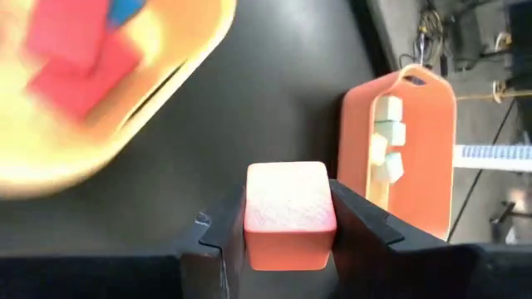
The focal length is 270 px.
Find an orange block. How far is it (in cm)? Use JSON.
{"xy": [288, 214], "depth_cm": 8.8}
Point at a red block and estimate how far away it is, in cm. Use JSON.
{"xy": [69, 21], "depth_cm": 15.1}
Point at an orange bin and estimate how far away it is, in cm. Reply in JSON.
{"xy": [420, 193], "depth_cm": 38.2}
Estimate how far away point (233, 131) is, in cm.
24.5
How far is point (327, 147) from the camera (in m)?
0.323
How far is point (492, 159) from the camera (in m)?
1.697
